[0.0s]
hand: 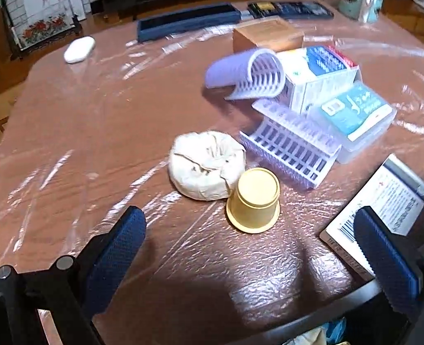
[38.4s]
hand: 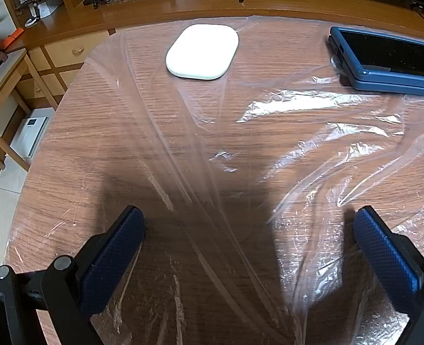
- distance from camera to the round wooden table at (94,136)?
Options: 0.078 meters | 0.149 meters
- 0.149 meters
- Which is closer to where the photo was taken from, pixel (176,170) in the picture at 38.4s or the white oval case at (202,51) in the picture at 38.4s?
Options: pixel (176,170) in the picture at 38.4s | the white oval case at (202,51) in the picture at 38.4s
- pixel (176,170) in the picture at 38.4s
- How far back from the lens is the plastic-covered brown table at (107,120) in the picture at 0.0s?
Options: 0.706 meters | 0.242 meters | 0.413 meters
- 0.242 meters
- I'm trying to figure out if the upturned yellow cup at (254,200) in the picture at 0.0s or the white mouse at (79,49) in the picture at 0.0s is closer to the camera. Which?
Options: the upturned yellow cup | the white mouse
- the upturned yellow cup
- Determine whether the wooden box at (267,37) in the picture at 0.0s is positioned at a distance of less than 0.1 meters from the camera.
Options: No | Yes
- No
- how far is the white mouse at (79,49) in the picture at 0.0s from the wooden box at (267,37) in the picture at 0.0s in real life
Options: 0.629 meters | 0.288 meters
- 0.288 meters
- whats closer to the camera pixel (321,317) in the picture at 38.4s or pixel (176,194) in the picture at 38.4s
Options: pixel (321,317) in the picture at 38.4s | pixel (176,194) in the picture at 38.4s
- pixel (321,317) in the picture at 38.4s
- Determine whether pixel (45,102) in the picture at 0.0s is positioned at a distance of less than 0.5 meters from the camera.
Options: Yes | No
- Yes
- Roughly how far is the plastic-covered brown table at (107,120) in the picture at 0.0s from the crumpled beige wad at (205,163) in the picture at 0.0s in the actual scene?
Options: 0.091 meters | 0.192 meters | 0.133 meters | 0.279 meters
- 0.133 meters
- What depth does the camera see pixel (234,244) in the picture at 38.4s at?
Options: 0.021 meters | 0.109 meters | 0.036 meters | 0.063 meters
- 0.109 meters
